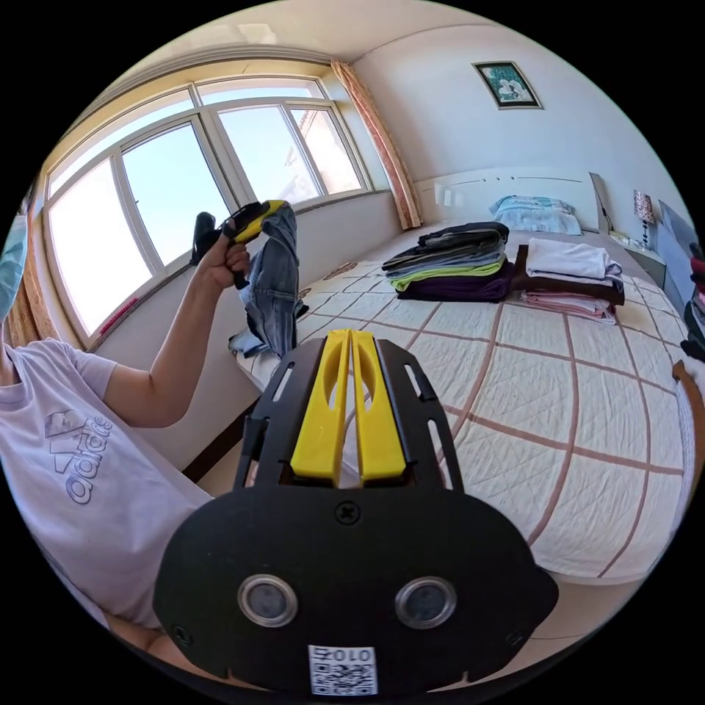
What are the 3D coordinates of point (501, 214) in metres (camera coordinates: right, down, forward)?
(1.353, -1.301, 1.263)

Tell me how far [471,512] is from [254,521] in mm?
59

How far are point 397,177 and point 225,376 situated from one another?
2541 mm

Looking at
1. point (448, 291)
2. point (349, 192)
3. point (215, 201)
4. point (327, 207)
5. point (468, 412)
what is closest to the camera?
point (468, 412)

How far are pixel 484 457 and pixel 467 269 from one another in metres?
0.575

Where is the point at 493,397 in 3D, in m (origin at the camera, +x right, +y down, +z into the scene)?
(0.278, 0.073, 0.341)

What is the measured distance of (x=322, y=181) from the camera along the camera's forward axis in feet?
5.120

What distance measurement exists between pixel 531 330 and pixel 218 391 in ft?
5.741

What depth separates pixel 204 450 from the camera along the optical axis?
4.403 feet

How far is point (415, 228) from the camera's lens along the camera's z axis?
2.051 metres

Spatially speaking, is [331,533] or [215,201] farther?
[215,201]

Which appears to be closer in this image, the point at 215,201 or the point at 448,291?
the point at 448,291

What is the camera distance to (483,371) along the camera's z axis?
396 millimetres

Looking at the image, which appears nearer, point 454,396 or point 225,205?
point 454,396

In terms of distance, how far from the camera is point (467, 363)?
43.0 cm

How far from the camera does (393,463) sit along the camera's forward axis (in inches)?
2.43

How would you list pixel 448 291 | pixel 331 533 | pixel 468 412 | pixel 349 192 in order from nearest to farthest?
pixel 331 533
pixel 468 412
pixel 448 291
pixel 349 192

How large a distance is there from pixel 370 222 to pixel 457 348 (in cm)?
189.1

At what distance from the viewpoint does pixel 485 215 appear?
1.603 meters

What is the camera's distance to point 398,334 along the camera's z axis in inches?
24.30

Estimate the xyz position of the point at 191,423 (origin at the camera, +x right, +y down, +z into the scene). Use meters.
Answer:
(-1.197, 0.476, 1.236)

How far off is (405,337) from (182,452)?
1802 millimetres

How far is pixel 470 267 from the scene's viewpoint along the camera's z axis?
1.868 ft
